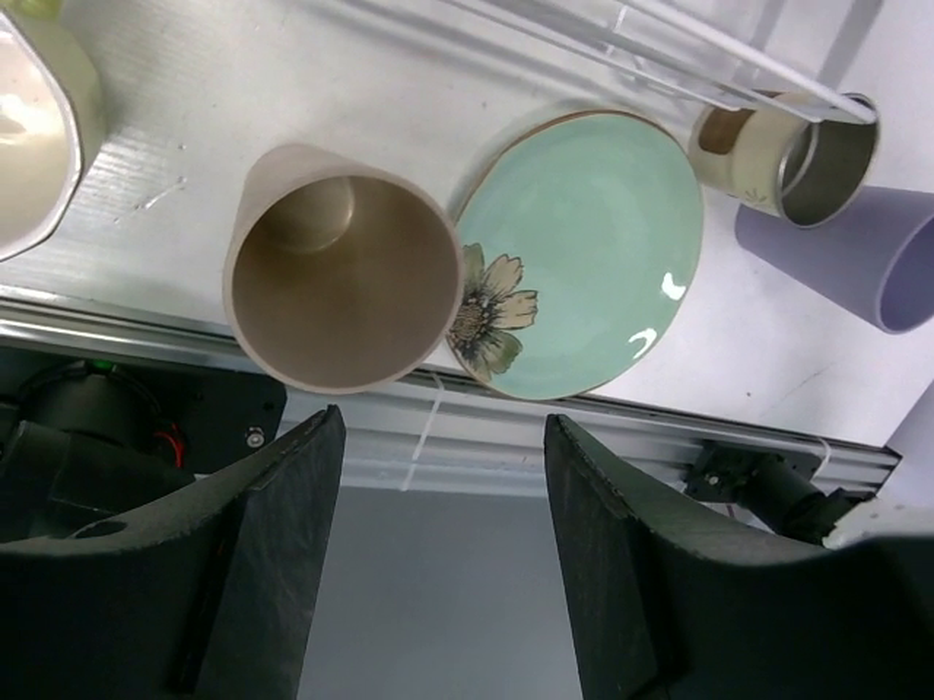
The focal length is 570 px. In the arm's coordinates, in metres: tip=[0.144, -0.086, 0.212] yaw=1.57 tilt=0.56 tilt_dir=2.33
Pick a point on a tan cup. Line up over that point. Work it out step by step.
Tan cup: pixel (345, 276)
Spot straight below the gripper: (305, 220)
Gap right in the image ≈ 0.011 m
Gap up in the image ≈ -0.020 m
Image right, in the arm's axes = (cos(yaw), sin(yaw)) = (cos(1.57), sin(1.57)) = (0.001, 1.000)
Image up, in the arm's axes = (-sin(yaw), cos(yaw)) = (-1.000, 0.001)
Move = gap right × image right + gap up × image up = 0.011 × (0.001, 1.000) + (-0.020) × (-1.000, 0.001) = (0.020, 0.011) m
Goal = tip + move = (0.144, -0.086) + (0.020, 0.011) = (0.164, -0.075) m
Distance to move = √(0.020² + 0.011²) = 0.023 m
Already lined up (within 0.02 m)? 0.023 ≥ 0.02, so no
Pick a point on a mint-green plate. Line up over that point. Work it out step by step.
Mint-green plate: pixel (581, 222)
Spot straight below the gripper: (305, 220)
Gap right in the image ≈ 0.174 m
Gap up in the image ≈ -0.017 m
Image right, in the arm's axes = (cos(yaw), sin(yaw)) = (cos(1.57), sin(1.57)) = (0.001, 1.000)
Image up, in the arm's axes = (-sin(yaw), cos(yaw)) = (-1.000, 0.001)
Move = gap right × image right + gap up × image up = 0.174 × (0.001, 1.000) + (-0.017) × (-1.000, 0.001) = (0.017, 0.174) m
Goal = tip + move = (0.144, -0.086) + (0.017, 0.174) = (0.161, 0.088) m
Distance to move = √(0.017² + 0.174²) = 0.175 m
Already lined up (within 0.02 m)? 0.175 ≥ 0.02, so no
